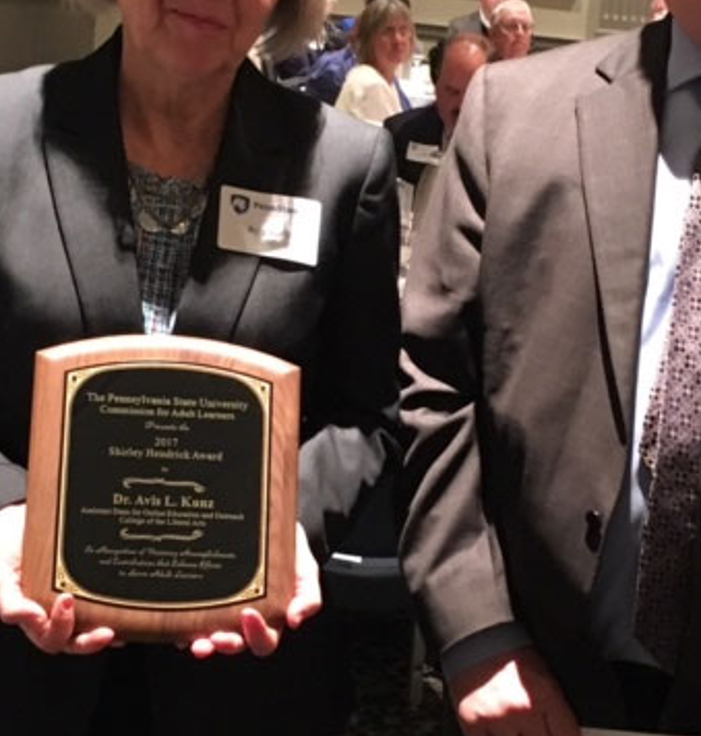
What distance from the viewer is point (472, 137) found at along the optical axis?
55.8 inches

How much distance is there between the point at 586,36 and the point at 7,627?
310 inches

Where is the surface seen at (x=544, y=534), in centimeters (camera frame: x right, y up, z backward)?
(19, -16, -134)

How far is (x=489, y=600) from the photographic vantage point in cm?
136

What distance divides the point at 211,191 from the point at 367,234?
17cm

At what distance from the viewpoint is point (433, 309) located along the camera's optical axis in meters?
1.40

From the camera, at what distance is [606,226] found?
1.32 meters

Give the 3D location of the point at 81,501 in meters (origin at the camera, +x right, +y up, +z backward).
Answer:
(-0.23, -0.11, -1.24)

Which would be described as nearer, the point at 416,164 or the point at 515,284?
the point at 515,284

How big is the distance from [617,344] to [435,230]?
238 millimetres

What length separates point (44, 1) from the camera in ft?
31.7

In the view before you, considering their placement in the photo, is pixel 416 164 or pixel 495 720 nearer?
pixel 495 720

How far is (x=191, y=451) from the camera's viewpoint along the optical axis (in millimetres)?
1245

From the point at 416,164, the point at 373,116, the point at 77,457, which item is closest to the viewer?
the point at 77,457

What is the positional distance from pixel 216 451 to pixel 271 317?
189 mm

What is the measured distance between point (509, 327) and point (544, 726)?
1.27 ft

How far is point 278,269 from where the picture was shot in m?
1.38

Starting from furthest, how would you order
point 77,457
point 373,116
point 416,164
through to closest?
point 373,116 → point 416,164 → point 77,457

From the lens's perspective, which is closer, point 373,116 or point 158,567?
point 158,567

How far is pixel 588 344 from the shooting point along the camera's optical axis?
1326mm

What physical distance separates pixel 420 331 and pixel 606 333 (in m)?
0.19

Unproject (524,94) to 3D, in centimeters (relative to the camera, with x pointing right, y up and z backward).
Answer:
(18, 28, -142)

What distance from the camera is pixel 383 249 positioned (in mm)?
1453
